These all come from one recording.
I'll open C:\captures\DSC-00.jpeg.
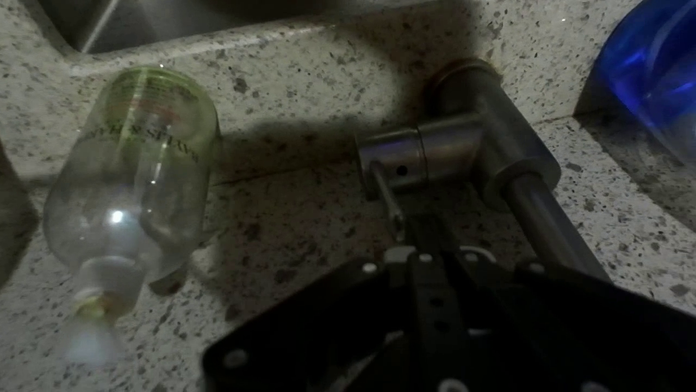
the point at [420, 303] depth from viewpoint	97 mm
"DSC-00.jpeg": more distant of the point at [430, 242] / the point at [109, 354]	the point at [109, 354]
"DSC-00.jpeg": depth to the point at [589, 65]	314 mm
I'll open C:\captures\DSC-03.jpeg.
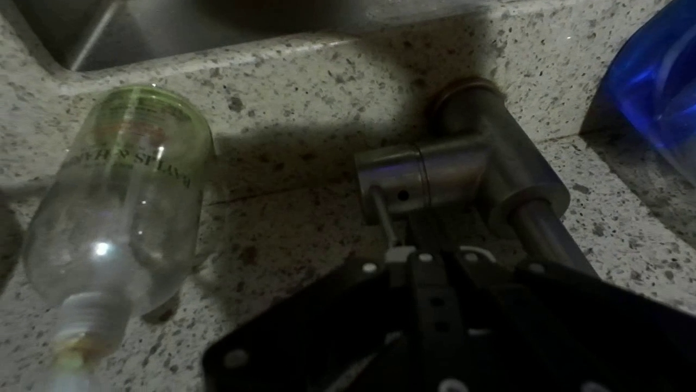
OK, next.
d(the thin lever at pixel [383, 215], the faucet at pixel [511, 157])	84 mm
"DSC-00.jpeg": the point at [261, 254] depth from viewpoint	286 mm
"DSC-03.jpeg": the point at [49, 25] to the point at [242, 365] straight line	269 mm
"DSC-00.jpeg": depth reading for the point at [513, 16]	273 mm
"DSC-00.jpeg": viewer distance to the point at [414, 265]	123 mm
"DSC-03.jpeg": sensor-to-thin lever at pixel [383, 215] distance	220 mm
